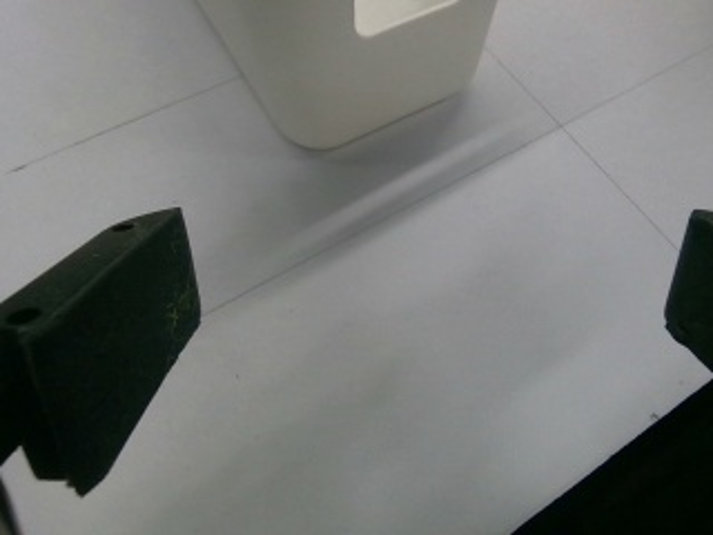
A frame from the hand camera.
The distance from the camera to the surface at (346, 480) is 14.4 cm.
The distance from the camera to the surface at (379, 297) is 16.8 cm.
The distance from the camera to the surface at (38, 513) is 14.5 cm.
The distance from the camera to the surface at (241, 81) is 21.3 cm.
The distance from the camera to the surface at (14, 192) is 19.3 cm.
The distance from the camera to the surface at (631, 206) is 17.8 cm.
